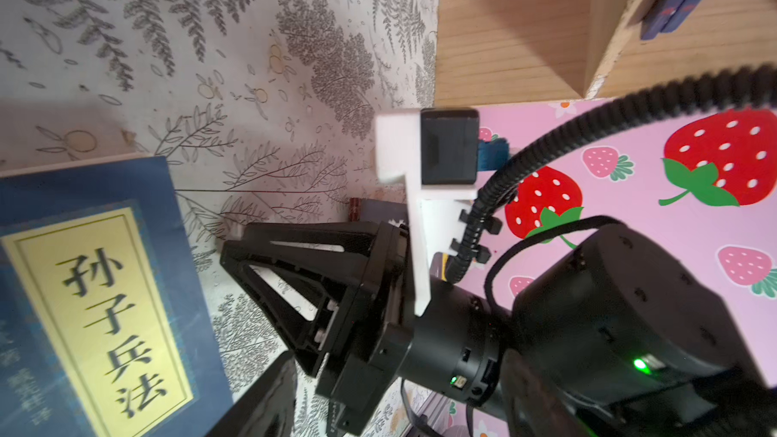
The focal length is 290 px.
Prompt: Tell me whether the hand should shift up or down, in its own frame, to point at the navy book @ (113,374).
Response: down

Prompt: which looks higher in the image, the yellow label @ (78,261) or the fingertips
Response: the yellow label @ (78,261)

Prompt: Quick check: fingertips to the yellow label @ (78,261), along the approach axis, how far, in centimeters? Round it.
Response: approx. 3 cm

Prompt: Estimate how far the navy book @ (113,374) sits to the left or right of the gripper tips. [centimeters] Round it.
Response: 12 cm to the left

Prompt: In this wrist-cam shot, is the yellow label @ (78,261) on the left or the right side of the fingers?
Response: left

